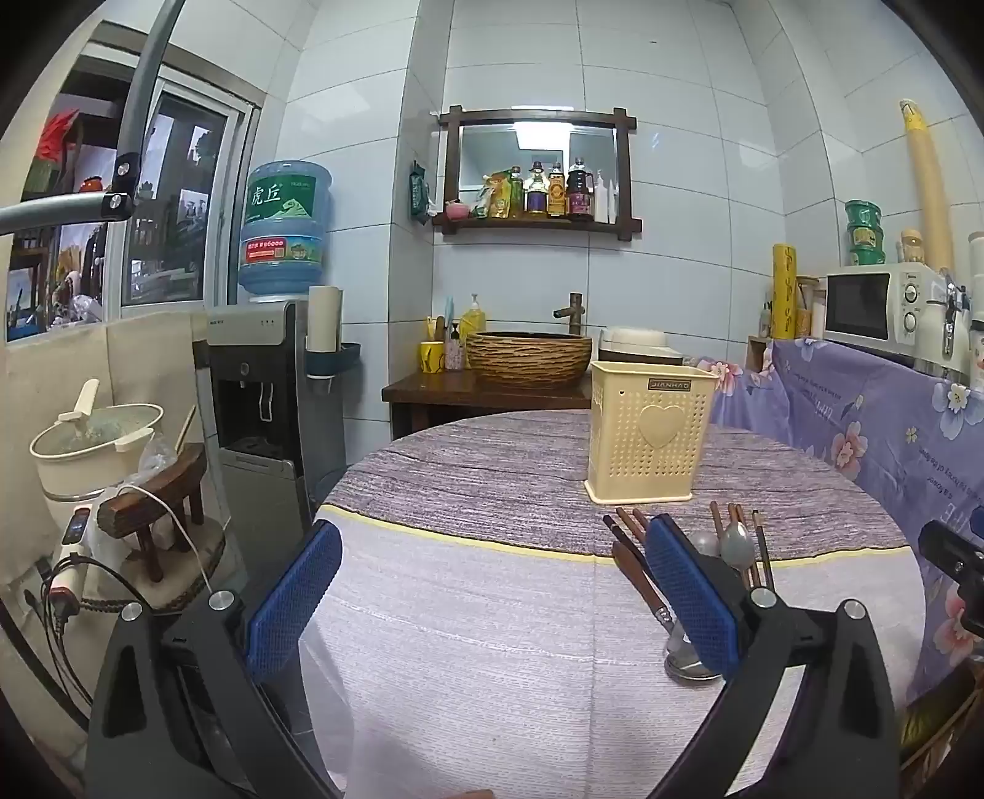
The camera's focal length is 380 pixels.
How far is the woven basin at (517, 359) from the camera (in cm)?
102.7
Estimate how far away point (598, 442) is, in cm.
40.9
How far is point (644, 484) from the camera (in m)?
0.410
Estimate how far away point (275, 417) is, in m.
0.886
